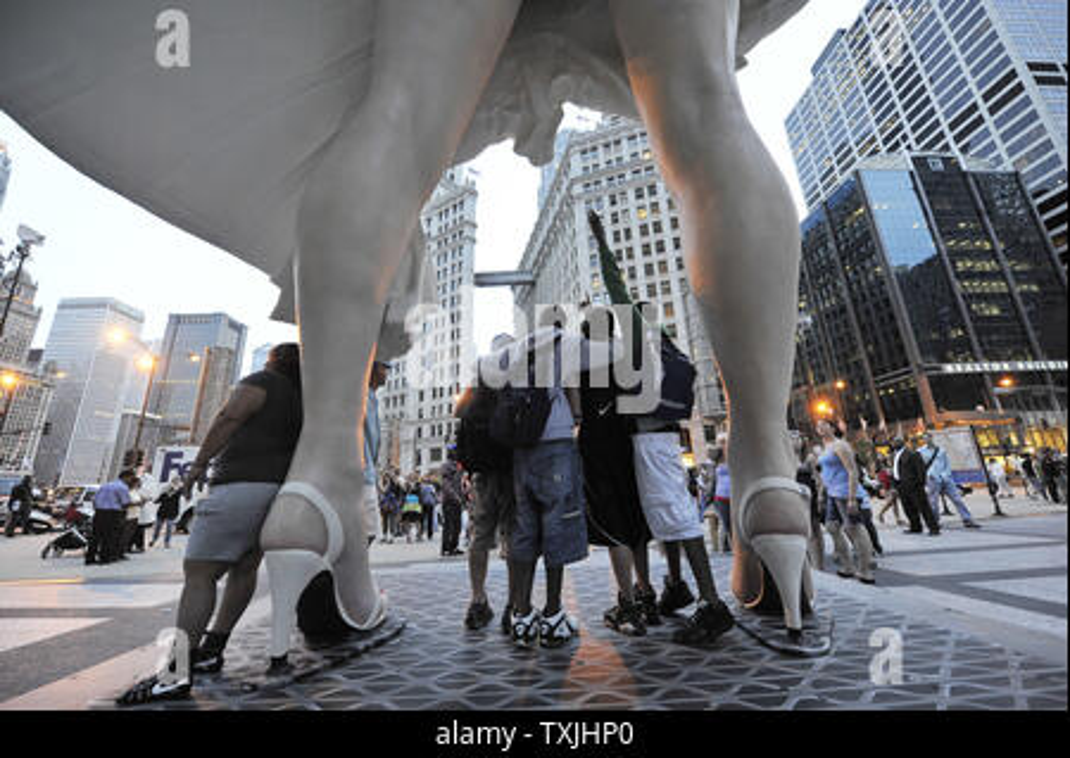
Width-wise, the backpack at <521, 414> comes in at 1 ft.
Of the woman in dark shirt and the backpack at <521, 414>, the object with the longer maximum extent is the woman in dark shirt.
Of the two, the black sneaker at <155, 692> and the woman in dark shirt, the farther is the woman in dark shirt.
